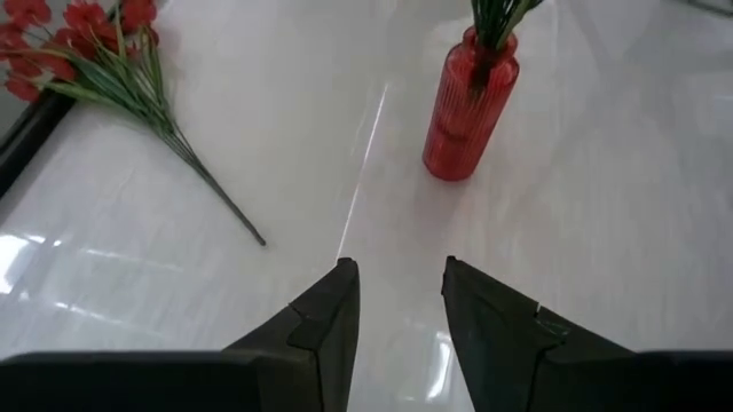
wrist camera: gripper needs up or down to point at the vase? up
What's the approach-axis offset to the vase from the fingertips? roughly 7 in
